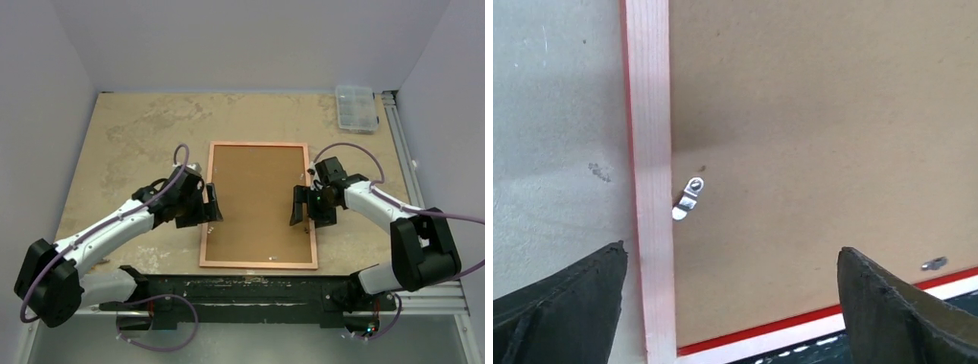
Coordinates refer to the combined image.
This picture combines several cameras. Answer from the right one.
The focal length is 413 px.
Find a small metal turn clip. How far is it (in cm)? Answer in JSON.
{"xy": [687, 199], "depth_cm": 21.1}
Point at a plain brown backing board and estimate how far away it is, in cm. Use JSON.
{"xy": [870, 96], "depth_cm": 22.9}
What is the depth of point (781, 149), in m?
0.22
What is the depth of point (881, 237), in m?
0.28
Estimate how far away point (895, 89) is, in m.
0.23
